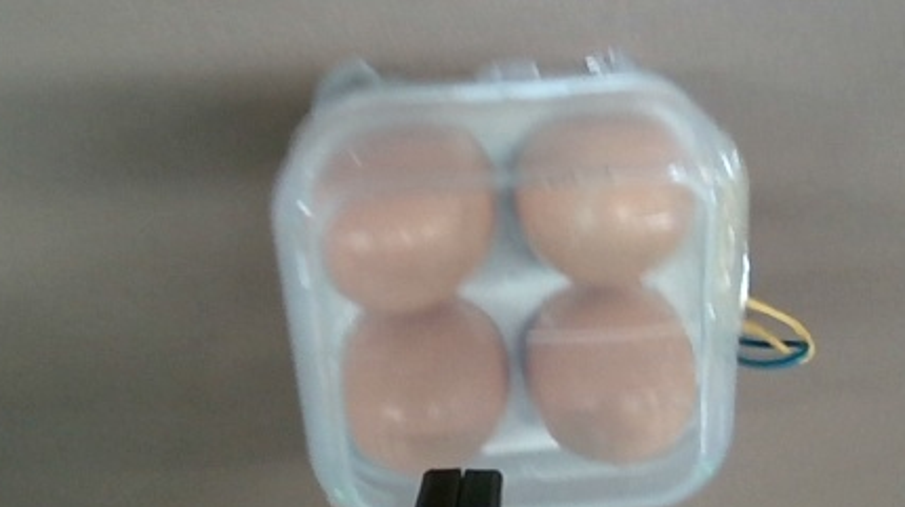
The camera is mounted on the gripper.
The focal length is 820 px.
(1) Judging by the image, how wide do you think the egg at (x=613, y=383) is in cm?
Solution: 4.0 centimeters
